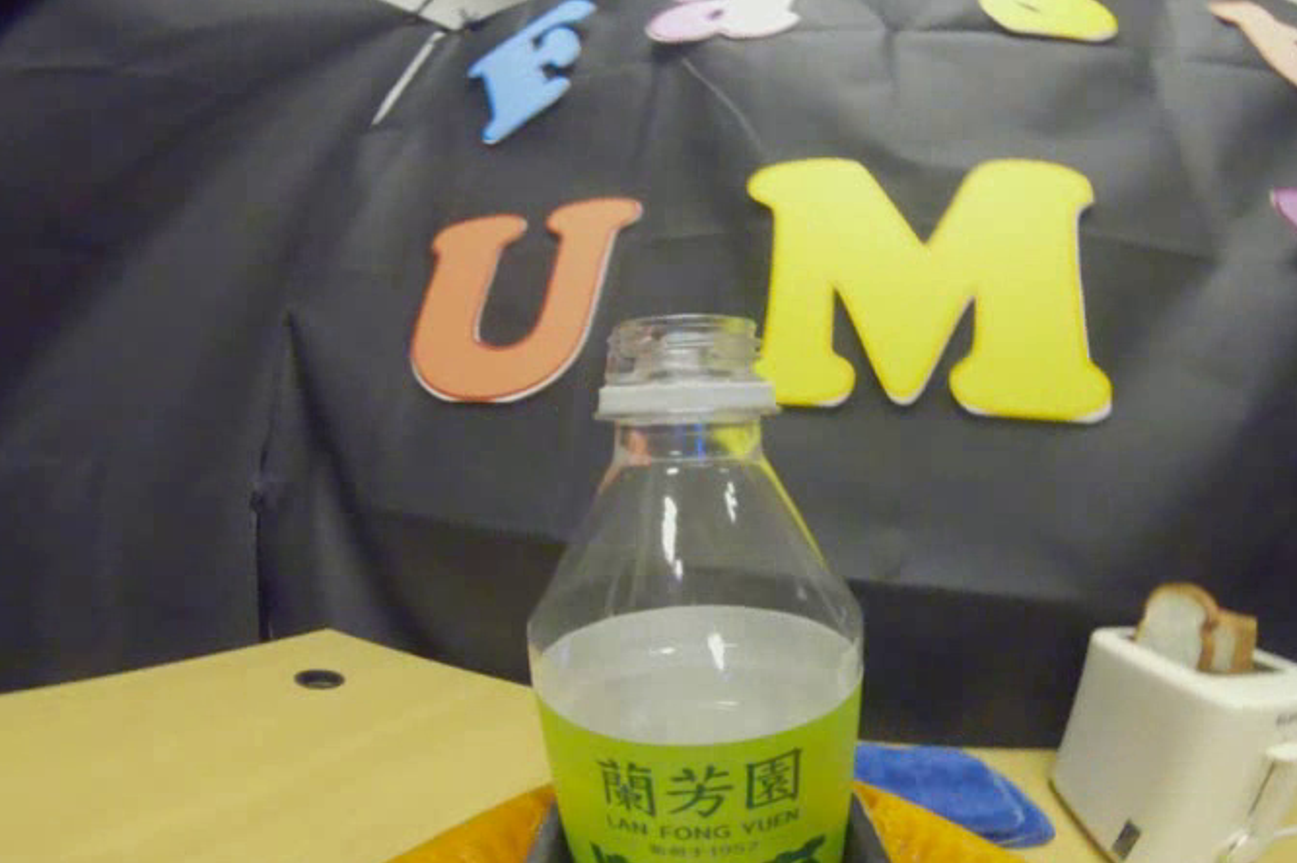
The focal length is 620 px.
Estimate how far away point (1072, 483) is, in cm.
48.7
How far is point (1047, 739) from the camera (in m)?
0.500
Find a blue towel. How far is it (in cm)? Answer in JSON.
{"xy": [924, 772], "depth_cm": 45.0}
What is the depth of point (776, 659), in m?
0.099
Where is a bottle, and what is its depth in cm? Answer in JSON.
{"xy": [691, 636], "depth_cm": 9.8}
